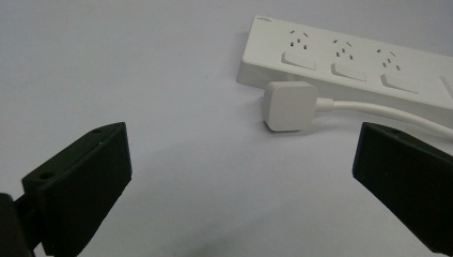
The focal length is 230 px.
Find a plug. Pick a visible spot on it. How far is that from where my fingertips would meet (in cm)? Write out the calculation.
Where the fingertips would meet: at (247, 132), depth ≈ 11.2 cm
Plug: at (290, 99), depth ≈ 16.6 cm
Forward = object depth - fingertip depth = 16.6 - 11.2 = 5.4 cm
Right of the fingertips ≈ 3.6 cm
Down from the fingertips ≈ -2.3 cm
Distance = √(forward² + right² + down²) = √(5.4² + 3.6² + (-2.3)²) = 6.9 cm
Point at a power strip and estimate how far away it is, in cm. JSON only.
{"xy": [360, 70], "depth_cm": 20.6}
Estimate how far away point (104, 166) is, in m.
0.073
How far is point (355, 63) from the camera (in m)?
0.211
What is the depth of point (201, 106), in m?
0.192
